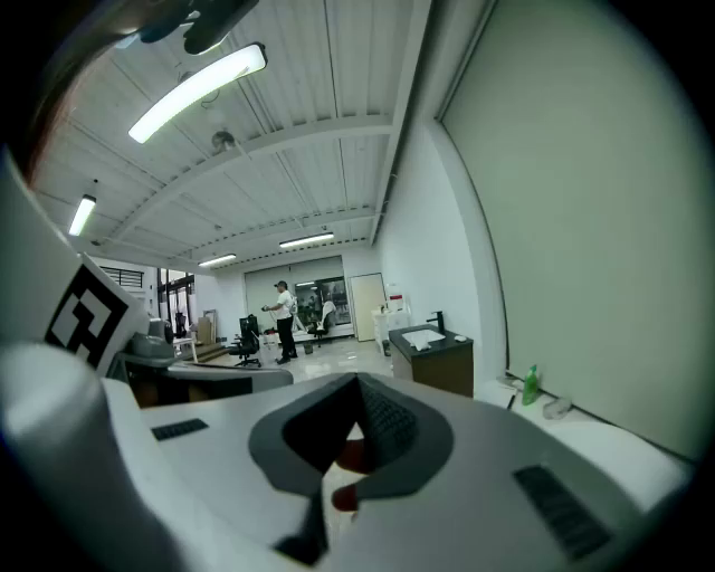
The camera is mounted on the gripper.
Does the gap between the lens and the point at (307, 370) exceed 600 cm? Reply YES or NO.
NO
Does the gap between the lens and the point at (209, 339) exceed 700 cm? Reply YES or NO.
NO
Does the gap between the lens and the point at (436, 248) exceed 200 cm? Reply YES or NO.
NO
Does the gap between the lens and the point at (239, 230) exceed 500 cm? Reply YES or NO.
NO
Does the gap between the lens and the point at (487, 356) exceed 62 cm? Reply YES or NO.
YES
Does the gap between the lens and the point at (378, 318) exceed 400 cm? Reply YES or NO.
NO
